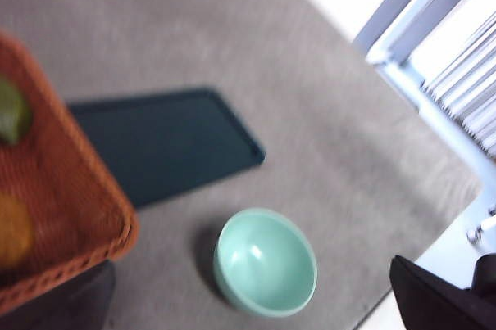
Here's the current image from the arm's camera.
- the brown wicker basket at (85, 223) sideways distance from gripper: left: 164 mm
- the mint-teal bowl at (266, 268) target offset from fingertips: right: 12 mm, down: 185 mm, forward: 272 mm
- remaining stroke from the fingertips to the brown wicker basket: 218 mm
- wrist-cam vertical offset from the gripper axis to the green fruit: up: 6 mm
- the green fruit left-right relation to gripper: left
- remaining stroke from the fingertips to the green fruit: 242 mm
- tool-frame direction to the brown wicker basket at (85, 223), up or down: down
